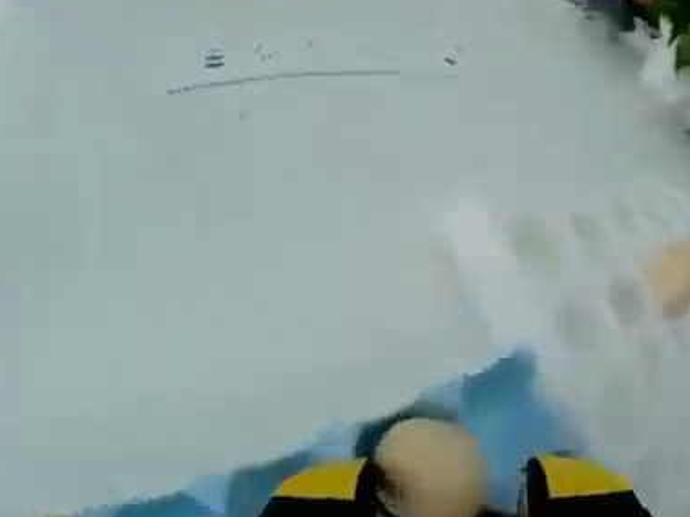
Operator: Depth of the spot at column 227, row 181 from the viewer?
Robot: 19.8 cm
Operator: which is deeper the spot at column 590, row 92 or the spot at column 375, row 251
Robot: the spot at column 590, row 92
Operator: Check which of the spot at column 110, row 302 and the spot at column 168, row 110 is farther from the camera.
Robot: the spot at column 168, row 110
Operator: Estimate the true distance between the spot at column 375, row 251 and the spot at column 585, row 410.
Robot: 12.9 cm
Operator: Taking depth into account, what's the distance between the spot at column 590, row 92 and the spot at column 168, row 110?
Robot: 44.4 cm
